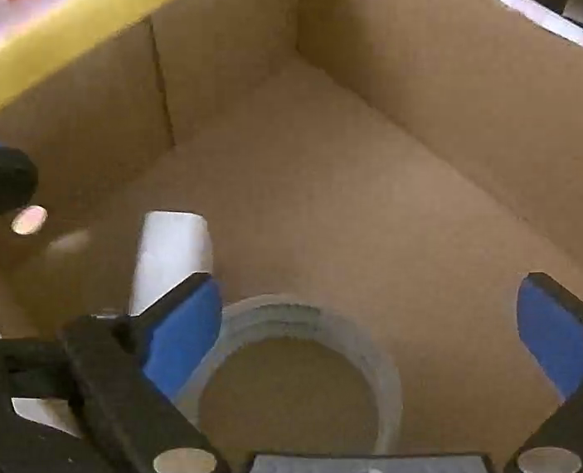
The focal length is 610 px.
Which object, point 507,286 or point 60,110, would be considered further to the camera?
point 507,286

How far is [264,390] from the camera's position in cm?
26.8

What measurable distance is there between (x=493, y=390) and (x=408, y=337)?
47 millimetres

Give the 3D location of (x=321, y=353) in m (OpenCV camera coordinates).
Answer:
(0.013, 0.052, 0.274)

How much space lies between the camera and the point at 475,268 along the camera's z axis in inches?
11.57

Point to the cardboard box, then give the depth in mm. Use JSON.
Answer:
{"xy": [469, 115], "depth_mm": 280}

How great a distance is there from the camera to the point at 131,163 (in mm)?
306

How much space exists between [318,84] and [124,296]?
160 millimetres

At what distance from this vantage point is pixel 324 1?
0.991 ft

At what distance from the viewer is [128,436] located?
0.07m

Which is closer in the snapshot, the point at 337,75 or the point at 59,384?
the point at 59,384

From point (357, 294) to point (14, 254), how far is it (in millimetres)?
166

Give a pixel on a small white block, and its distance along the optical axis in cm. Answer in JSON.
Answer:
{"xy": [171, 257], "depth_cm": 24.6}

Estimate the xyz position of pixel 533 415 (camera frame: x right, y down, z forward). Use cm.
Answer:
(10.7, 8.5, 25.9)

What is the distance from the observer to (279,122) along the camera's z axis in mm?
334

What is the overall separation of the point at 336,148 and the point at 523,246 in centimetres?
11.1

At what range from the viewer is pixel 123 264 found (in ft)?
0.96

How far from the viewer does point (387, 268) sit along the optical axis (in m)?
0.30

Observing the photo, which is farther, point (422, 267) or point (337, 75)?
point (337, 75)
